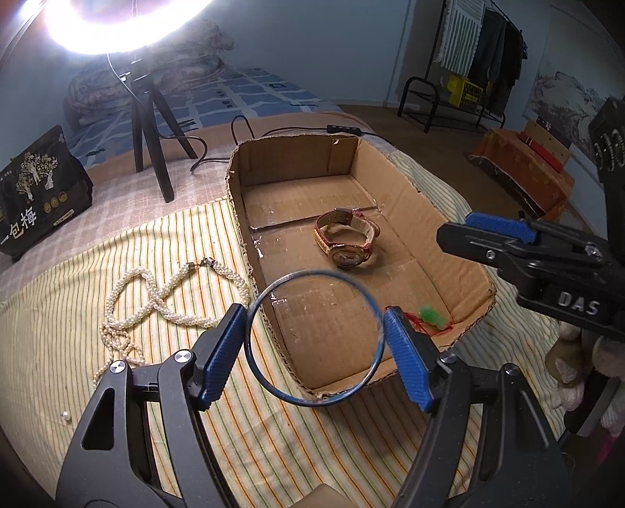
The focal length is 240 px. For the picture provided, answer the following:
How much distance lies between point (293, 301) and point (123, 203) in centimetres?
28.6

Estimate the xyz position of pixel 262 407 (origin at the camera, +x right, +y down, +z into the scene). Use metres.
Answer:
(-0.036, 0.114, 0.142)

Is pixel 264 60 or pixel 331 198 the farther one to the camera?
pixel 264 60

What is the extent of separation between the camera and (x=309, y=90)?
146.3 centimetres

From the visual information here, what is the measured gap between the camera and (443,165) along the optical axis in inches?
45.84

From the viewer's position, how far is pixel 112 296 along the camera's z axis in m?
0.171

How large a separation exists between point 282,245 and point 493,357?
0.246 metres

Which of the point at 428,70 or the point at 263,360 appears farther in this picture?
the point at 428,70

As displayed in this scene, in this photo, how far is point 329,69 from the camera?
54.29 inches

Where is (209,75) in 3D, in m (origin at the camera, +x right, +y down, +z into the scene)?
(-0.438, -0.725, 0.756)

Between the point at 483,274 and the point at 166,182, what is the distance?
14.69 inches

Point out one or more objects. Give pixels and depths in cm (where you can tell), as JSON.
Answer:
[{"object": "cardboard box", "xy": [395, 187], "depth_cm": 25.5}, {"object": "thin blue metal bangle", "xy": [273, 384]}, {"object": "leather-strapped watch", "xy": [347, 242]}]

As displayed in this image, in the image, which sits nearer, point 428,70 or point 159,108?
point 159,108

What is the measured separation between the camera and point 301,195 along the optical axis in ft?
0.923

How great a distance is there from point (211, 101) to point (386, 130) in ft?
3.683

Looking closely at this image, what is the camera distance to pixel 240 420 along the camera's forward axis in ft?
0.434

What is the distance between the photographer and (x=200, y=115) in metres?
0.522

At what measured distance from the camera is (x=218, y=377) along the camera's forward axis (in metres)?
0.072
